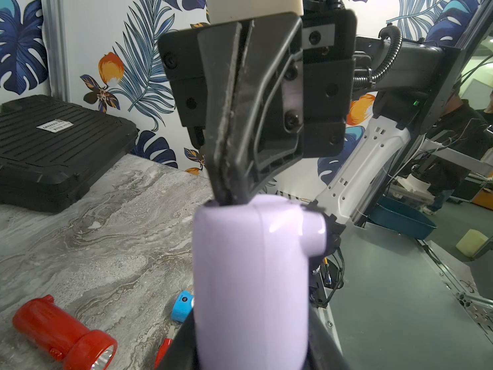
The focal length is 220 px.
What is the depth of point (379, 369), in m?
0.377
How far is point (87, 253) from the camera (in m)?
0.379
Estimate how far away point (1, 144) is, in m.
0.407
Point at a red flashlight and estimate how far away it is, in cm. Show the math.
Position in the image: (83, 348)
Edges: (22, 306), (105, 368)
Size in pixels = √((105 - 22)² + (368 - 306)²) = 104 px
Physical size ≈ 12.4 cm
Distance from the camera = focal length × physical size / size in pixels = 220 × 12.4 / 104 = 26.2 cm
